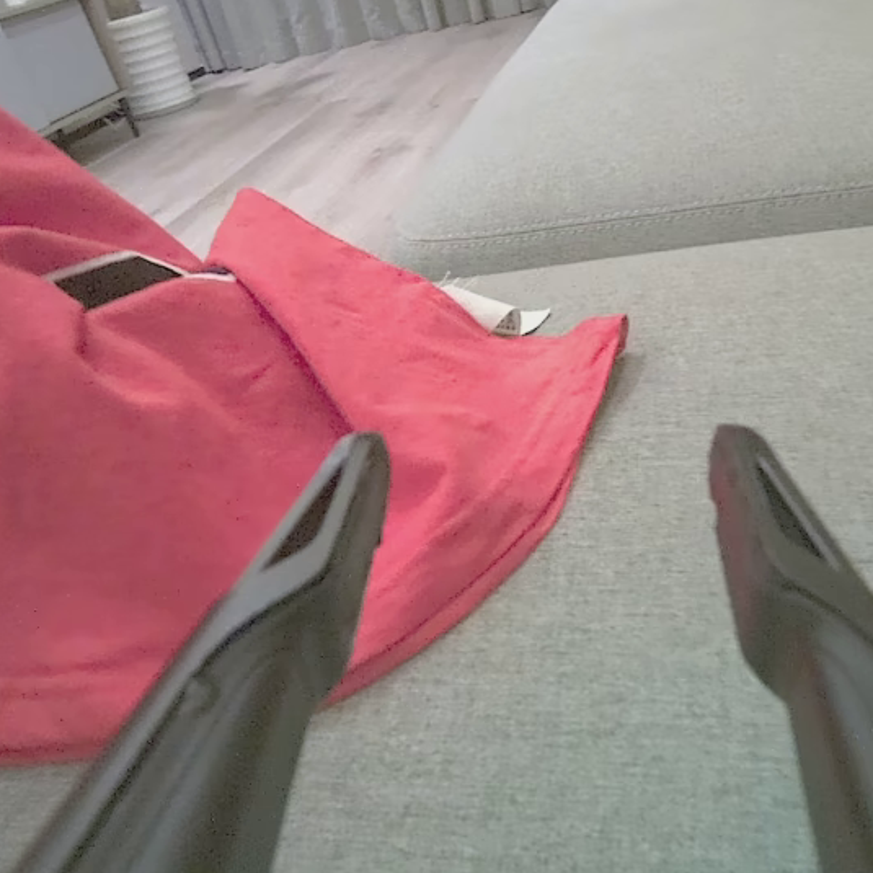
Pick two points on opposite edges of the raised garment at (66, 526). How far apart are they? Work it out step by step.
Actual size ≈ 18.0 cm
Edges: (59, 153), (71, 760)
Size in the image = sqrt((71 - 59)^2 + (760 - 153)^2) = 607 px
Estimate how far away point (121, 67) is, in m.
2.747
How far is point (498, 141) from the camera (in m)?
0.661
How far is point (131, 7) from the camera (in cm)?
299.9
